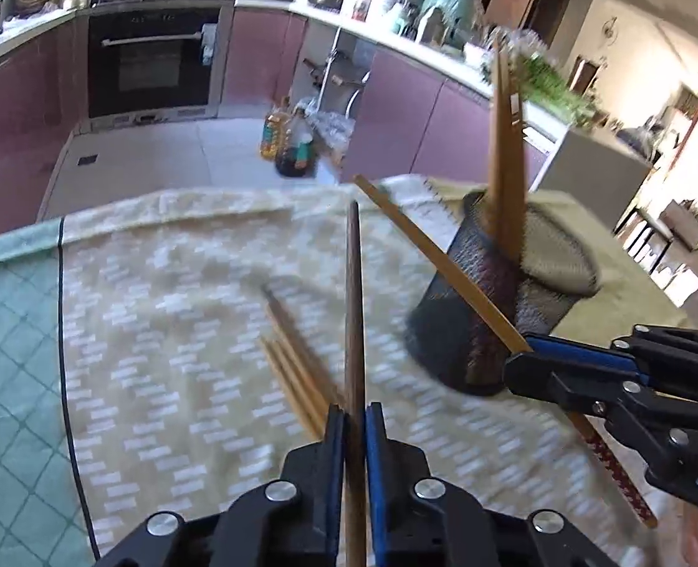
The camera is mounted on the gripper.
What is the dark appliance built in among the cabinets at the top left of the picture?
It looks like an oven with a dark glass door.
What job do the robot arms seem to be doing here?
Sorting chopsticks into a holder
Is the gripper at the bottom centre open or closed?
It is closed around a thin wooden stick.
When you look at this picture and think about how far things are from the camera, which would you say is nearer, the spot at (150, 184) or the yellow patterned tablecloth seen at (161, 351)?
the yellow patterned tablecloth seen at (161, 351)
